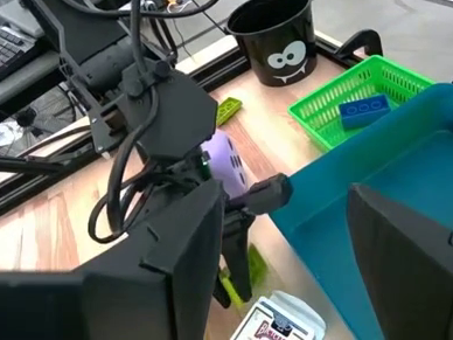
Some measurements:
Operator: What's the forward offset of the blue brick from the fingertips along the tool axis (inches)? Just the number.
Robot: 14.6
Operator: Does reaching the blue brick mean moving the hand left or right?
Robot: right
